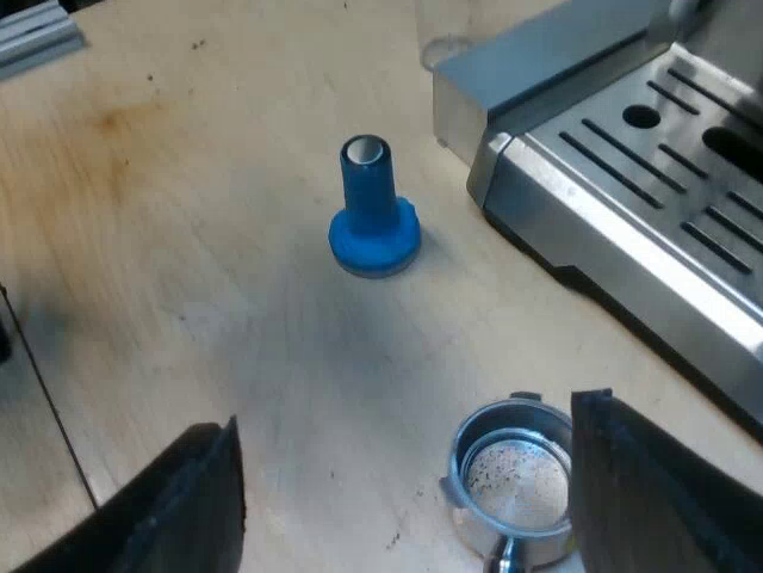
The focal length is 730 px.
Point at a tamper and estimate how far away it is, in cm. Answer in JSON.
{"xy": [374, 215], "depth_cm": 37.7}
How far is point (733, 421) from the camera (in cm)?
33.4
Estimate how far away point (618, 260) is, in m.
0.34
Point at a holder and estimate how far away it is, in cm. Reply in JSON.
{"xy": [514, 479], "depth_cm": 31.7}
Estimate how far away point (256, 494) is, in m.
0.33
